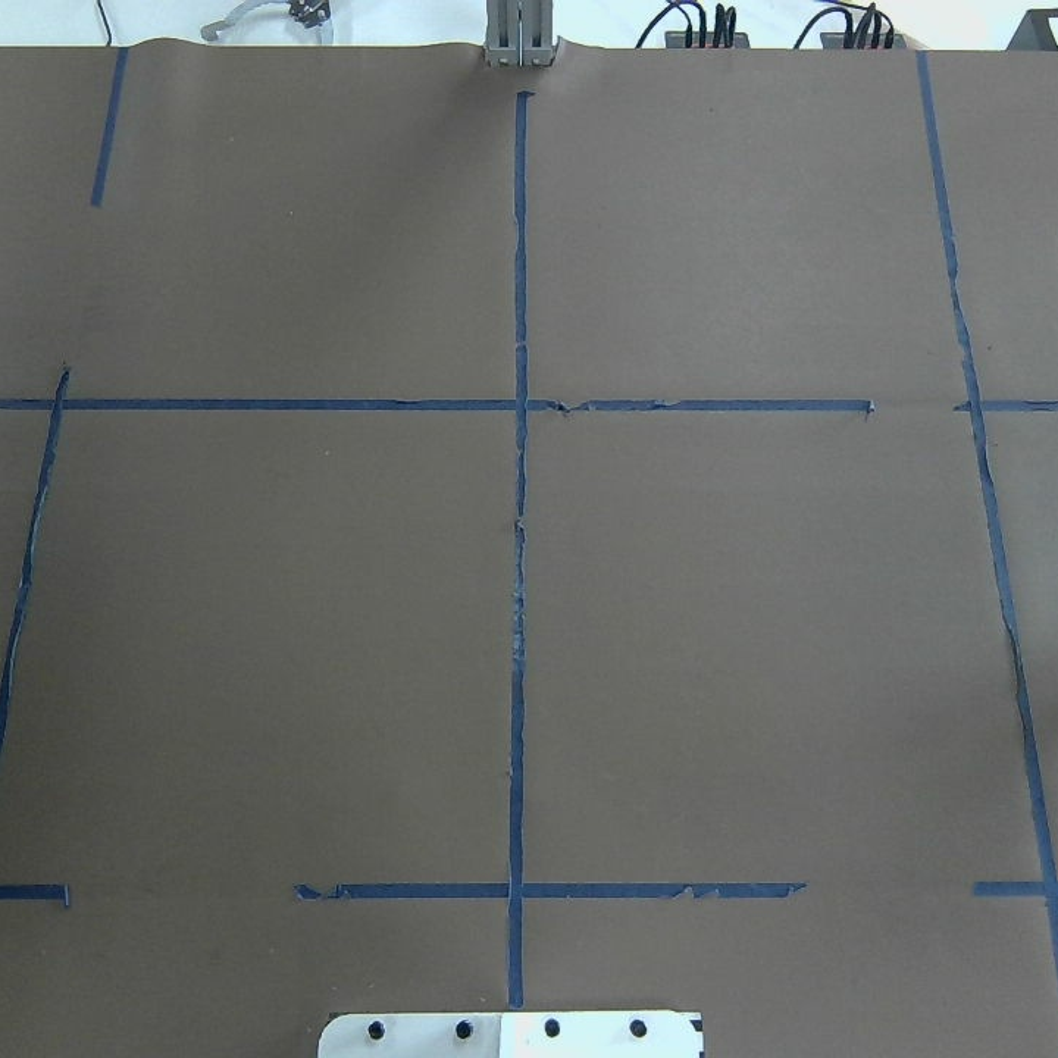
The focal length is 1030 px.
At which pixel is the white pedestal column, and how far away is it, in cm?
(432, 1033), 70.8 cm
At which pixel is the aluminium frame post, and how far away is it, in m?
(517, 33), 0.991 m
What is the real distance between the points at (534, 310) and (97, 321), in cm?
39.4
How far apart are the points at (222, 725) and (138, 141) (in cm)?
57.2
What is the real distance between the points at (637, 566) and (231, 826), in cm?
37.4
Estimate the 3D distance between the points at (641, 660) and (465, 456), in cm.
23.1
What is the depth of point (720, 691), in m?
0.81
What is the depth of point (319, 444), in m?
0.89
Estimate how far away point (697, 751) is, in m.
0.79
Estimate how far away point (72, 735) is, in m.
0.79
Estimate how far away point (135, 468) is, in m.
0.87
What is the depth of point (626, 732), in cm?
79.6
